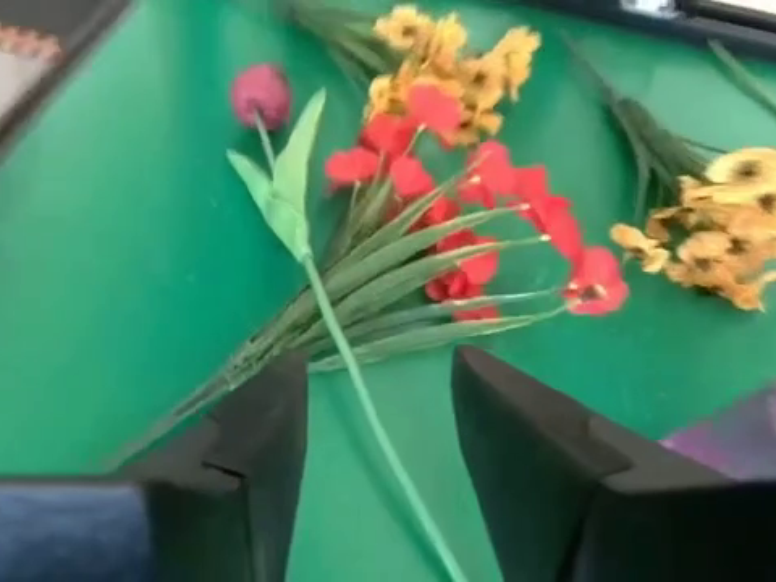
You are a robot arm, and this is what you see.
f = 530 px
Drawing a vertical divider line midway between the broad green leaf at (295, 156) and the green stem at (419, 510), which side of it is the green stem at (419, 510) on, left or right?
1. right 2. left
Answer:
1
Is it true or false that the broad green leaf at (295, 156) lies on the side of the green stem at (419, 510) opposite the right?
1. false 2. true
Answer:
2
